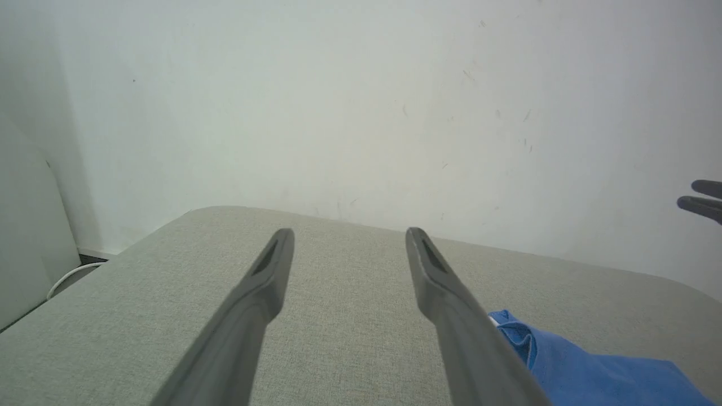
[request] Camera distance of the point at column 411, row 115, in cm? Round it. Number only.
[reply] 63
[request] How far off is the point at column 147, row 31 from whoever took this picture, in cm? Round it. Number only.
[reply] 61
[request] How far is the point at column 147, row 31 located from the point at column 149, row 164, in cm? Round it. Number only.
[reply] 33
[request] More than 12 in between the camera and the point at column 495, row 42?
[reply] yep
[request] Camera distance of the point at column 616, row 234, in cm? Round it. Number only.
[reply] 69
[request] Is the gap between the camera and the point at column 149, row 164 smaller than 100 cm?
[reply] yep
